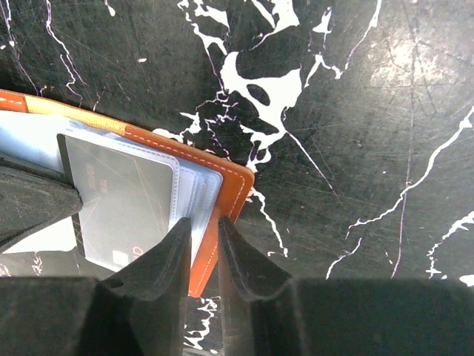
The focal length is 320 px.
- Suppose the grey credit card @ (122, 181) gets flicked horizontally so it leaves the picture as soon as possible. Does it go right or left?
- left
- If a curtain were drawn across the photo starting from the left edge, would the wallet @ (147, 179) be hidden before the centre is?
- yes
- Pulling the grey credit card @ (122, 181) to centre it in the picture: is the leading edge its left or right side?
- right
